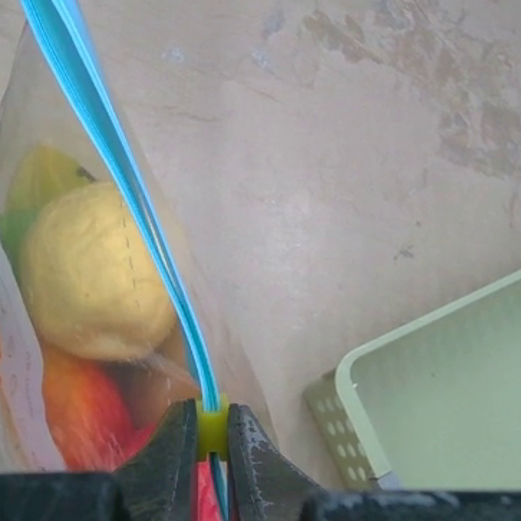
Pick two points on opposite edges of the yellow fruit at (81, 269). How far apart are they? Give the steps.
Actual span ≈ 6.7 cm
Endpoints: (51, 203), (124, 359)
Apparent span = √((124 - 51)² + (359 - 203)²) = 172 px
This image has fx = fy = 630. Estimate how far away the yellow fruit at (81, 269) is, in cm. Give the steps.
Depth = focal length × actual span / apparent span = 630 × 6.7 / 172 = 24.5 cm
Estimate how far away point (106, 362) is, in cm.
24.2
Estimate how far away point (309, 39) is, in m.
0.515
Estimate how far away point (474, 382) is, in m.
0.447
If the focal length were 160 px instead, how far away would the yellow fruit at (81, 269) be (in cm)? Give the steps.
Depth = focal length × actual span / apparent span = 160 × 6.7 / 172 = 6.2 cm
